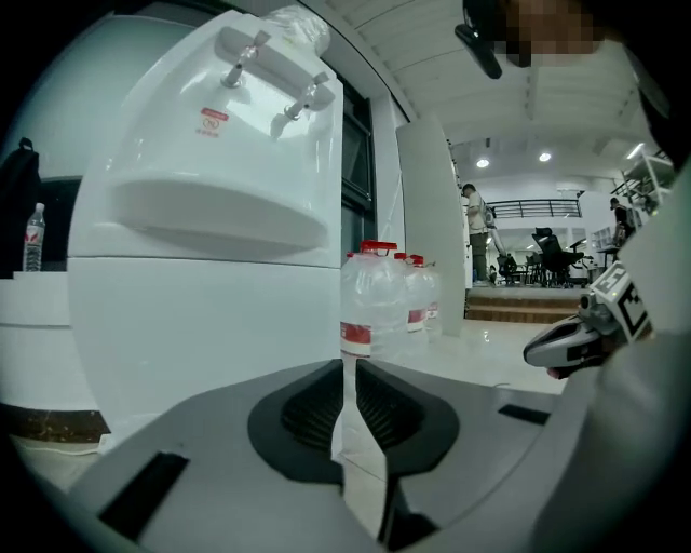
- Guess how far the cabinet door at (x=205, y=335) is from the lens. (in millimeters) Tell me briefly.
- Close to 107 millimeters.
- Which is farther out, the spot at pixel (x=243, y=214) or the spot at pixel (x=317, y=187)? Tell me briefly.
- The spot at pixel (x=317, y=187) is deeper.
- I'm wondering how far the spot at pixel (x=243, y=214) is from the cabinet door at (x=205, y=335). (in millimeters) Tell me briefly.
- About 106 millimeters.
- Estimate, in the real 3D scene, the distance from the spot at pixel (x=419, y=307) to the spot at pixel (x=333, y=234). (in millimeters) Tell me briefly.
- ~616 millimeters
